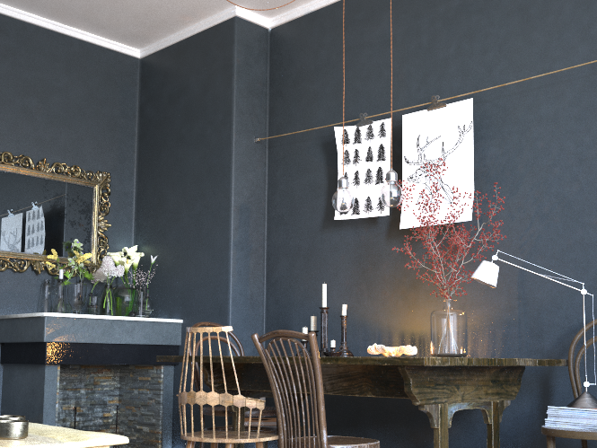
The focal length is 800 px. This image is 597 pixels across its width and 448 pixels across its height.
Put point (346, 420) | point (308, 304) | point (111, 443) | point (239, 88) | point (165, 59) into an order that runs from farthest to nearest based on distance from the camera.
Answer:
point (165, 59), point (239, 88), point (308, 304), point (346, 420), point (111, 443)

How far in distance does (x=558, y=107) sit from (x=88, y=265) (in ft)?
10.7

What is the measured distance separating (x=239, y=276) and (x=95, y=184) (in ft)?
4.39

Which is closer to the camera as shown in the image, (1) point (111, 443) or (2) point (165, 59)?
(1) point (111, 443)

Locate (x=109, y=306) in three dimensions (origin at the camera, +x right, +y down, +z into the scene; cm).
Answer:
(-125, 55, 525)

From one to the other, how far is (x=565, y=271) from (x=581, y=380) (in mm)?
512

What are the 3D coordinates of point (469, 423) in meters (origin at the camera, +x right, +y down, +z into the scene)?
(0.87, 1.02, 4.01)

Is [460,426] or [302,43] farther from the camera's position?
[302,43]

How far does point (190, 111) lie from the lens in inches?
218

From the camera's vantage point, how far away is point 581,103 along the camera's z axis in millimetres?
3820

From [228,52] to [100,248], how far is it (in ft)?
5.36

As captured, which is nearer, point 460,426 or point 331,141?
point 460,426

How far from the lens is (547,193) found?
12.7 feet

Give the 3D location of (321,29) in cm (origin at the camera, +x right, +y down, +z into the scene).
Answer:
(15, -124, 515)

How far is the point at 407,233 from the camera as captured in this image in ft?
14.6

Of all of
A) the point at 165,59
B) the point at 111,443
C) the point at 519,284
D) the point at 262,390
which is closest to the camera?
the point at 111,443

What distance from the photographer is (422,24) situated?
4.57 m

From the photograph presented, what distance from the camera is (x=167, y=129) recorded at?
571 centimetres

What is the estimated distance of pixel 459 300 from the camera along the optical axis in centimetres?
415

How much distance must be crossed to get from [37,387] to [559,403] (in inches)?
116

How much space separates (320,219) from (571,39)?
1.79 metres

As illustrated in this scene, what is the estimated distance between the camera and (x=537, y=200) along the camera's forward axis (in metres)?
3.91

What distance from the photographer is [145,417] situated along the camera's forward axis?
528cm
